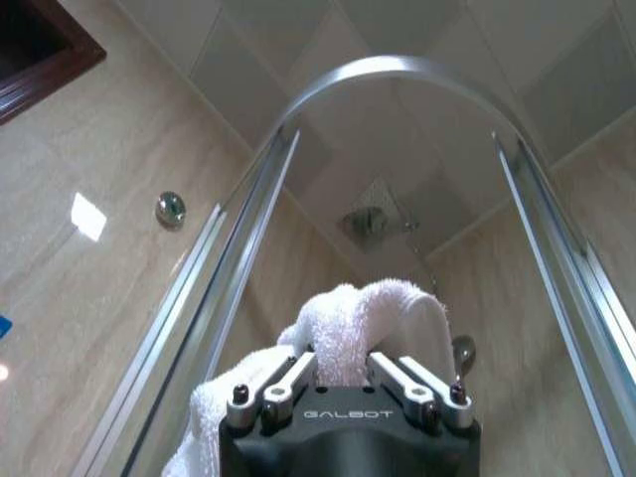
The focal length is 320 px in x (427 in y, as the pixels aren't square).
1. What's the difference between how far the spot at pixel <343, 265> is and how far the spot at pixel <21, 27> is from the camera? Report lengths in cm.
66.4 centimeters
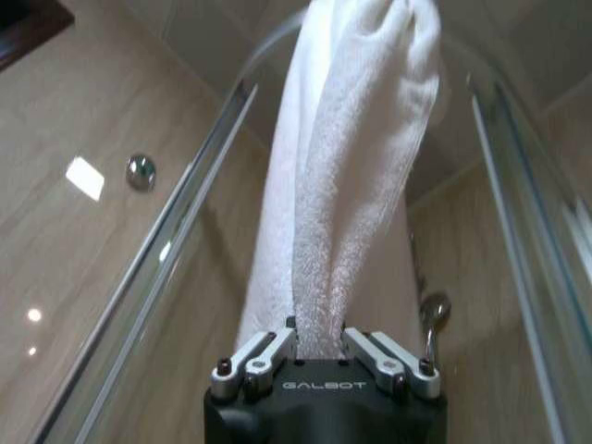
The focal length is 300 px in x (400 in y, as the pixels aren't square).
2. What's the difference between how far the spot at pixel <220, 104> is and how far the spot at pixel <547, 89> is from the camera? Report lengths in cm.
34.6 centimeters
